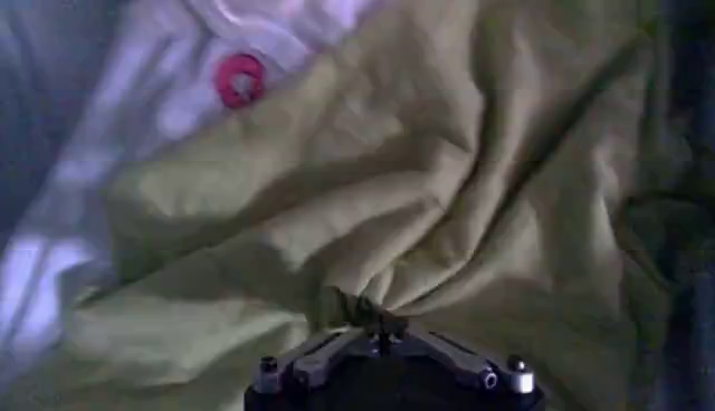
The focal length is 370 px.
Q1. Tell me if the spot at (37, 91) is beyond 540 mm from the camera. (yes/no)
A1. No.

Q2. what is distance of the spot at (445, 91) to the camera
Report lengths in millimetres.
A2. Approx. 233 mm.

Q3. How far back from the lens is the spot at (203, 69)? Report lengths in millimetres.
A3. Approx. 226 mm.

Q4. What's the straight distance from the spot at (445, 91) over to the spot at (332, 161)? Report lengths in millimetres.
A4. Approx. 85 mm.

Q5. How far is the spot at (141, 149) from where the picture was taken? Report lengths in millimetres.
A5. Approx. 234 mm.

